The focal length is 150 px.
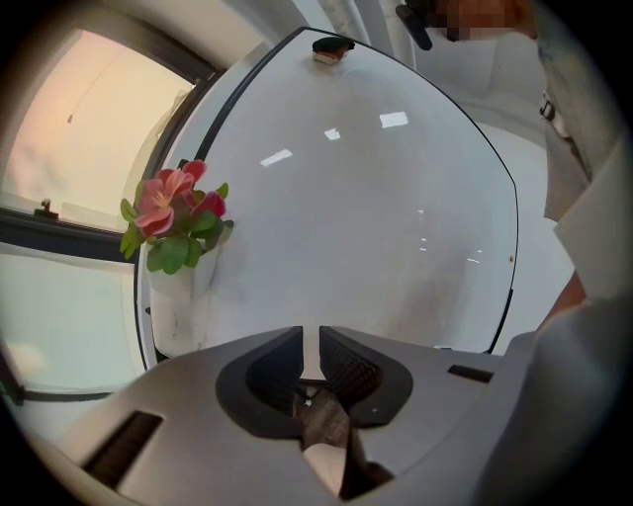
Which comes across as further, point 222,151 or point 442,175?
point 442,175

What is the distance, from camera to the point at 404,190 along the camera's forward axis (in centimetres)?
23.8

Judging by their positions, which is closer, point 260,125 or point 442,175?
point 260,125

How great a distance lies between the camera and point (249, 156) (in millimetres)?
193

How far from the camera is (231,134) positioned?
7.24 inches

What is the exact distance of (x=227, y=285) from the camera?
0.201 meters

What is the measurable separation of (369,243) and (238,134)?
0.906 feet

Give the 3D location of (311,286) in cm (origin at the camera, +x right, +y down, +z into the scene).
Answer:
(-0.6, 5.0, 22.1)

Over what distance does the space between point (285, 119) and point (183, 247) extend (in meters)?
0.247

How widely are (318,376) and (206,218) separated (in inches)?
12.07

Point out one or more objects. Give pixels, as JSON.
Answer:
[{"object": "eraser", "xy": [331, 47]}]

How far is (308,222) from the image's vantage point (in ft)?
0.702

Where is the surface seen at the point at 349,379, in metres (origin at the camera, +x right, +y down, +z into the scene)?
(0.020, 0.075, 0.071)

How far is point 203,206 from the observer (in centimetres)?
10.9

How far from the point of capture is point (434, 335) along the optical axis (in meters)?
0.280

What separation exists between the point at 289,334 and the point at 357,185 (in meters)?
0.226

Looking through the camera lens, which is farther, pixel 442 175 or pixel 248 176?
pixel 442 175

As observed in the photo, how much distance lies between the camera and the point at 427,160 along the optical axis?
24.5 centimetres
